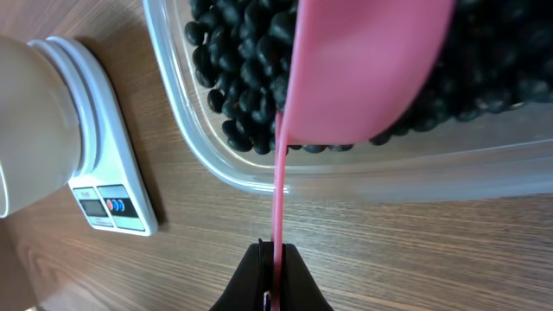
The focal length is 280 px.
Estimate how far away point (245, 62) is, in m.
0.11
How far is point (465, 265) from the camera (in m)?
0.14
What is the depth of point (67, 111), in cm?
24.1
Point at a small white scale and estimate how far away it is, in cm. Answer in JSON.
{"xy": [106, 186], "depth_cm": 29.8}
